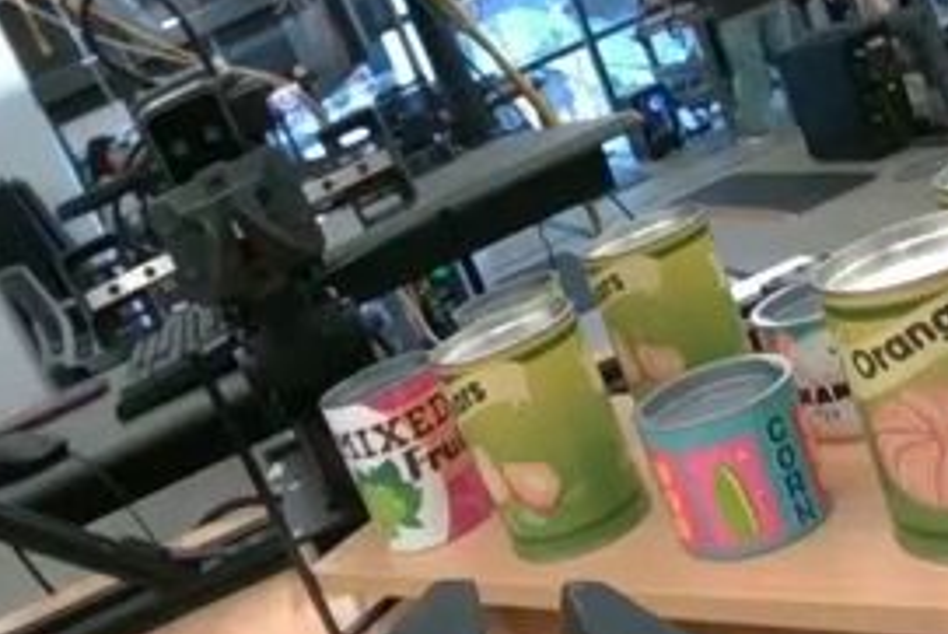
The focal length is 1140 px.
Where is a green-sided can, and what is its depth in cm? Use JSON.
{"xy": [655, 264], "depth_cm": 55.0}
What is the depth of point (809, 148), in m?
4.98
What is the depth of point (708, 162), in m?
5.19
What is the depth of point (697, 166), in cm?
520.1
